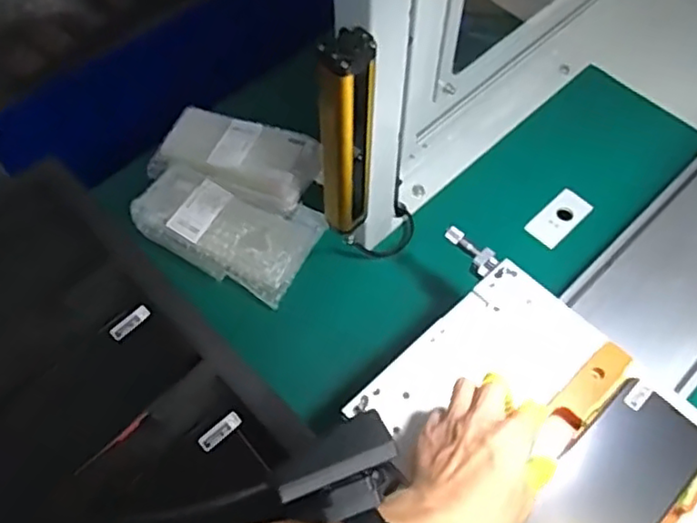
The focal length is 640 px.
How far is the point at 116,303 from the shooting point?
1.531ft

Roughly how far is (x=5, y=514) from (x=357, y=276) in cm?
37.7

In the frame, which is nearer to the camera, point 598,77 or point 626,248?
point 626,248

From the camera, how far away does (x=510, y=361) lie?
50.5 centimetres

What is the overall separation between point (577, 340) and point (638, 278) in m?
0.12

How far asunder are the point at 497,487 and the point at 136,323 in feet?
0.89

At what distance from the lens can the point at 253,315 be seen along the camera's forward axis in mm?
641

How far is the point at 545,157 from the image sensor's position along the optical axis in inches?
28.87

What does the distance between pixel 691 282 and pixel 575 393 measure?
0.18 meters

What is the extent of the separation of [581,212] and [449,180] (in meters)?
0.15

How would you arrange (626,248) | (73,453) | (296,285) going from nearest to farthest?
(73,453), (626,248), (296,285)

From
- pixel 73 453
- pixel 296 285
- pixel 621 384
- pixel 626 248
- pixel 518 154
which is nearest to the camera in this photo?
pixel 73 453

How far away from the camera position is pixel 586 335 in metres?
0.51

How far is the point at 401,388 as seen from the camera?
50.2cm

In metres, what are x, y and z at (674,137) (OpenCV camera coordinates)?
(0.378, -0.144, 0.737)

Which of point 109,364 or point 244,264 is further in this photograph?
point 244,264

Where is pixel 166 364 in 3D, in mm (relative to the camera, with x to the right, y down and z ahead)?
(-129, 72, 449)

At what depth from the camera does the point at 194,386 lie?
1.437ft

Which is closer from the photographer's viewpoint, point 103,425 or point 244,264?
point 103,425

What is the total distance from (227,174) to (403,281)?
8.71 inches

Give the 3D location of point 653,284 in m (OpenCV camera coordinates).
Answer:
(0.272, 0.021, 0.567)

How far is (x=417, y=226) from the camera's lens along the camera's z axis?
69.5 centimetres

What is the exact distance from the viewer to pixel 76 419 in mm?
433
